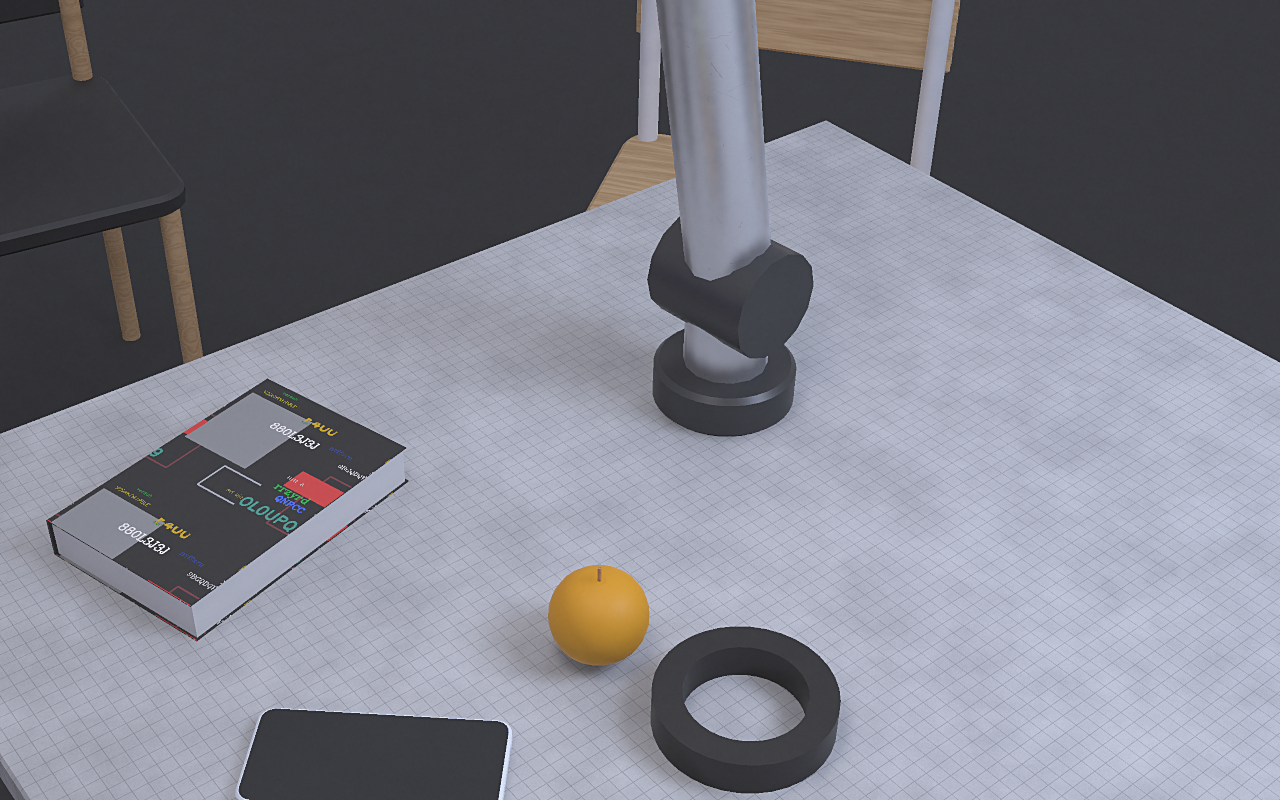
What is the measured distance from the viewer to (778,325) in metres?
1.203

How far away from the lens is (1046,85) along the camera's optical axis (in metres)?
3.560

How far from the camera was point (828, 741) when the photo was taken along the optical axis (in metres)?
0.977

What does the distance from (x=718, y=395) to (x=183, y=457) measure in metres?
0.379

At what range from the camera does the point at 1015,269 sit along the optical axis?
1.434 metres

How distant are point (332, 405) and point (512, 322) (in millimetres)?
172

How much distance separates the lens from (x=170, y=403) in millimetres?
1251

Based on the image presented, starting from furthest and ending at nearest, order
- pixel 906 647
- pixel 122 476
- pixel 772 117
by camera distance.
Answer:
1. pixel 772 117
2. pixel 122 476
3. pixel 906 647

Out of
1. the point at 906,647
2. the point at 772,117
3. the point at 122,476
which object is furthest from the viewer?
the point at 772,117

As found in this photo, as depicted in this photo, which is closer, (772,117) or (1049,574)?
(1049,574)

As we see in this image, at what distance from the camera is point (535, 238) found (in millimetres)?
1455

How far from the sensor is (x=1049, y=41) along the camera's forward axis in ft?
12.271

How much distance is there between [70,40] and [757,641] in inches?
69.55

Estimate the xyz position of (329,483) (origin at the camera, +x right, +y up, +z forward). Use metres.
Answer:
(-0.210, -0.056, 1.133)

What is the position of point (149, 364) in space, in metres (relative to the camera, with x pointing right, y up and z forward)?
(-0.780, 0.056, 2.666)

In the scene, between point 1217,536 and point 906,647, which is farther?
point 1217,536

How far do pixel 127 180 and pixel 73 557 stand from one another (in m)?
1.214

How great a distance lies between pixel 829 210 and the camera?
59.31 inches

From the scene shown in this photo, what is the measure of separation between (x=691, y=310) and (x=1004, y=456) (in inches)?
10.00

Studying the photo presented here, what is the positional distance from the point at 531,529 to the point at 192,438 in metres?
0.246

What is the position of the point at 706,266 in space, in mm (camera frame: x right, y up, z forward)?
(46, 93, 1169)

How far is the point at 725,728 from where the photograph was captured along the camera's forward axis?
1.006 meters
